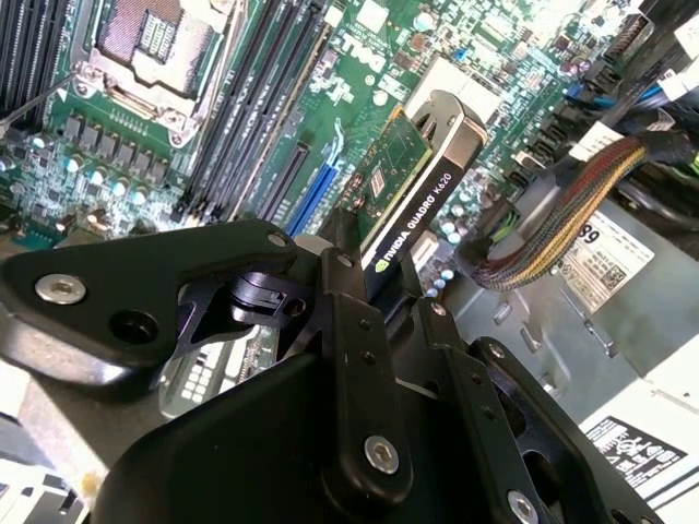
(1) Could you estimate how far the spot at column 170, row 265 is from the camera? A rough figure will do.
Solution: 8 cm
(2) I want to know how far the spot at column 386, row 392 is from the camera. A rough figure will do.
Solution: 8 cm
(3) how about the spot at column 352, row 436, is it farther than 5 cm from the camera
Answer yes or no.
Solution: yes
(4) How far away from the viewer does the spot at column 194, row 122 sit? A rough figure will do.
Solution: 25 cm
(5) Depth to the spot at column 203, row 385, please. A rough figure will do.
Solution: 26 cm
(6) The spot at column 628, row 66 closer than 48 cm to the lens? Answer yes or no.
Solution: yes
